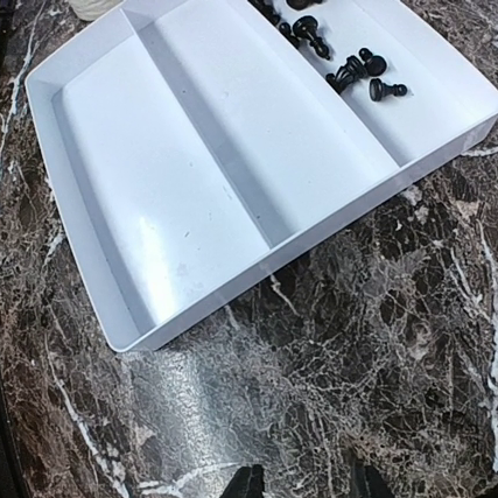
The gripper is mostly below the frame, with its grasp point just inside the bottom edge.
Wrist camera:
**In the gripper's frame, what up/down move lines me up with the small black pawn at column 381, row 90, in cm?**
up 9.7

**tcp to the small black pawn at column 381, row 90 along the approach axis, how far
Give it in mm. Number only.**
200

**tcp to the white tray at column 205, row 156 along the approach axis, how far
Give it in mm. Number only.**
199

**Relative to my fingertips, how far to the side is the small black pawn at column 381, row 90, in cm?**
right 4.8

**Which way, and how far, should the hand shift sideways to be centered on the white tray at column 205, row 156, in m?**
left 0.067

